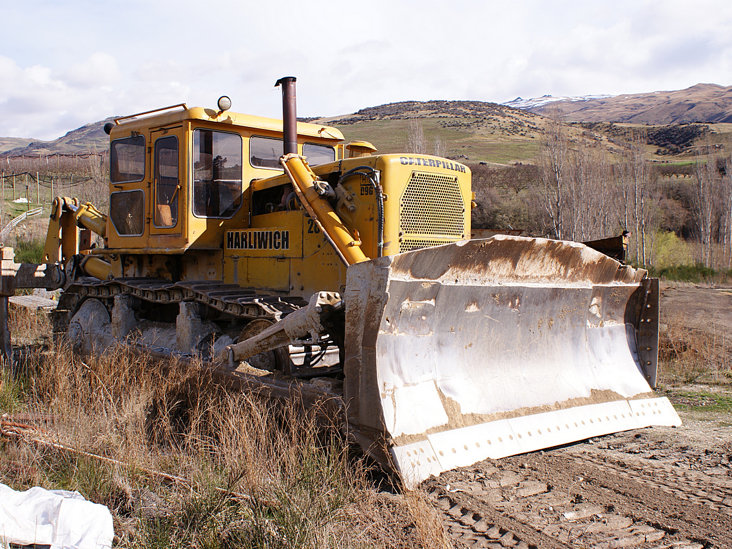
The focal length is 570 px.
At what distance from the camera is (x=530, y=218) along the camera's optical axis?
3371 cm

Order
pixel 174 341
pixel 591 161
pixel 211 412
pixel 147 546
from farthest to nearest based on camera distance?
pixel 591 161
pixel 174 341
pixel 211 412
pixel 147 546

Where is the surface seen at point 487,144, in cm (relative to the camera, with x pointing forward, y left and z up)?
(6606, -1409, 1507)

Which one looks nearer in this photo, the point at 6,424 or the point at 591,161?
the point at 6,424

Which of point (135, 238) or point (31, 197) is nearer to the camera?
point (135, 238)

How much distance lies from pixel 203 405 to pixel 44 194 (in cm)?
4377

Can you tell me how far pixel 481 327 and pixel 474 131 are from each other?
73.5 m

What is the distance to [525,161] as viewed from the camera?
55.8 metres

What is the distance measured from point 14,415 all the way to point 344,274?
116 inches

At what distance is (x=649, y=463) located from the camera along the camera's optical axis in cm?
396

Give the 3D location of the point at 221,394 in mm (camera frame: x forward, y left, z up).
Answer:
(4822, 1216, -1009)

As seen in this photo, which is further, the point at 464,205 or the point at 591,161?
the point at 591,161

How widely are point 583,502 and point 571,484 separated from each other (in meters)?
0.25

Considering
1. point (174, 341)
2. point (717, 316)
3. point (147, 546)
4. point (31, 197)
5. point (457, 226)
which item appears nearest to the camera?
point (147, 546)

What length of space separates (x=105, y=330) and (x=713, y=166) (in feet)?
113

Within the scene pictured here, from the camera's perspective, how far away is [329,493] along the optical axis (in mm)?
3030

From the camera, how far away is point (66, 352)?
6.37 metres

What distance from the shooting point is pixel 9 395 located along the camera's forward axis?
16.2 ft

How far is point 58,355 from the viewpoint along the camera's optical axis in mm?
5659

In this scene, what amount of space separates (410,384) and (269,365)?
2000mm

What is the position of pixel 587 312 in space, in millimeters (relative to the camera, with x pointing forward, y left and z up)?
(5276, -2058, -349)

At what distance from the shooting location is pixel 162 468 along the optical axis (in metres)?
3.57

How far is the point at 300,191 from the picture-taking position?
5.40 m
